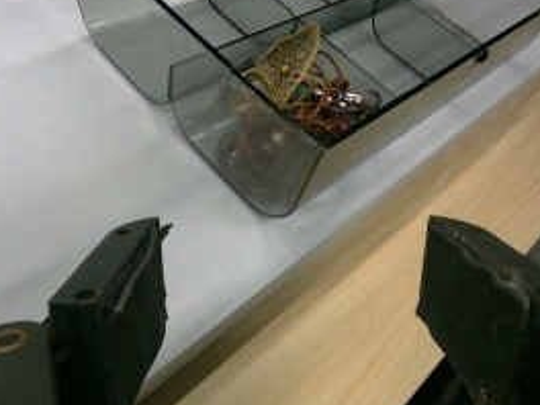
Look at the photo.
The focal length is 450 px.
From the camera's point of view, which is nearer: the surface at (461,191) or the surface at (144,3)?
The surface at (144,3).
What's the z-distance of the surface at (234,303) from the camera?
Around 133mm.
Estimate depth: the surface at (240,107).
Around 128mm.
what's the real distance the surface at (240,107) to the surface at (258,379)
Around 85mm.
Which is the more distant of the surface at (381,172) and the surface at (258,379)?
The surface at (381,172).
